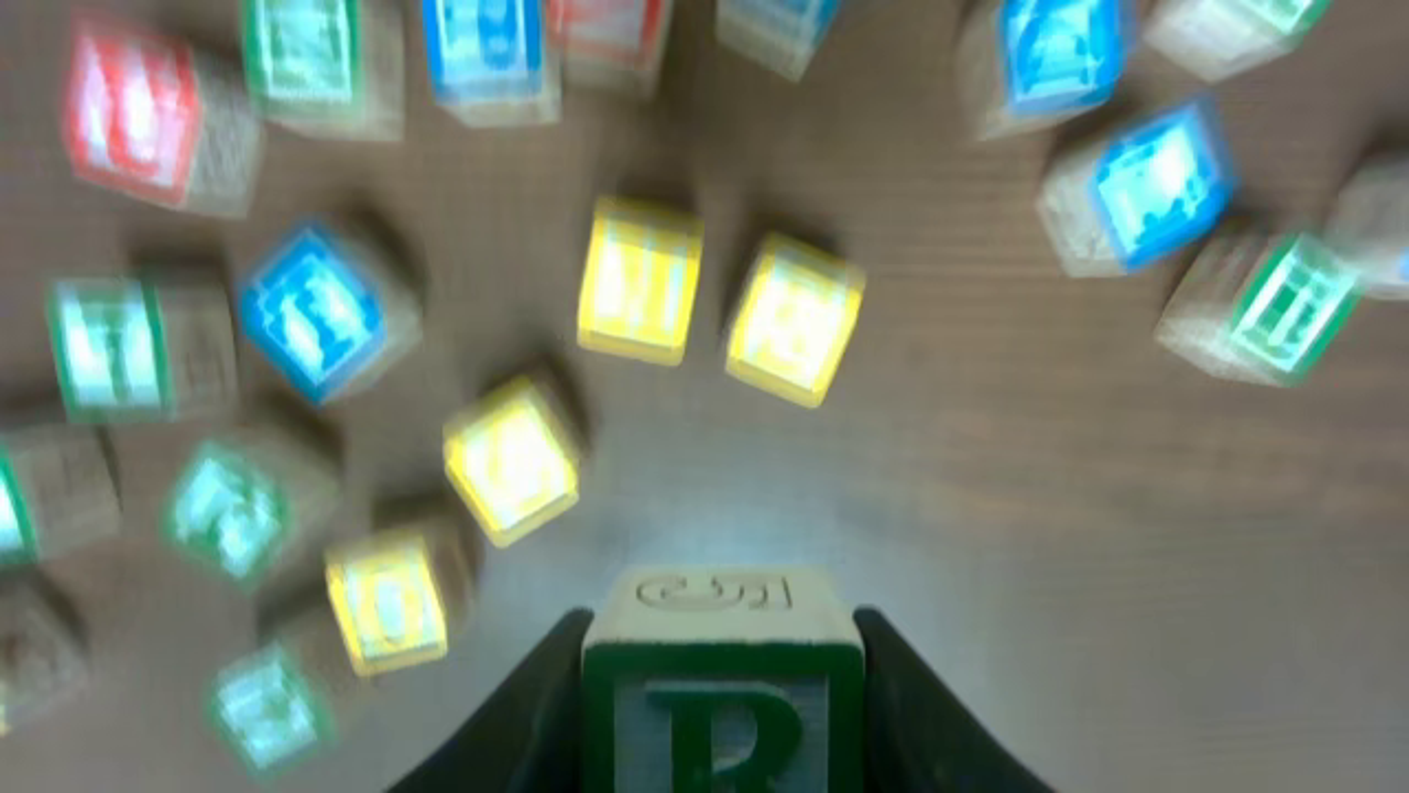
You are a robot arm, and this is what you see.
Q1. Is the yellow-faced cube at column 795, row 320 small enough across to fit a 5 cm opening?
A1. yes

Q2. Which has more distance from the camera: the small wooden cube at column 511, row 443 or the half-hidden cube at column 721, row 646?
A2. the small wooden cube

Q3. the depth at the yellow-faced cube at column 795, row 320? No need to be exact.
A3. approx. 20 cm

